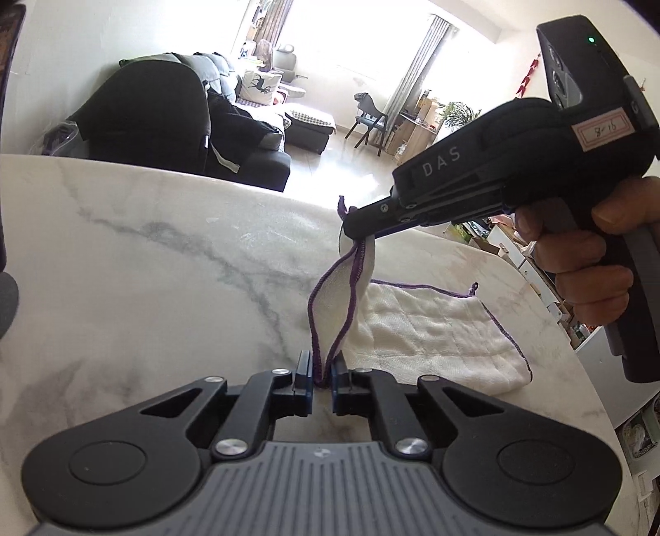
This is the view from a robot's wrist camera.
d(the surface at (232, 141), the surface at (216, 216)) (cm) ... 84.0
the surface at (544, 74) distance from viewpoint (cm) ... 194.1
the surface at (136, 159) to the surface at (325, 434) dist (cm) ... 106.3
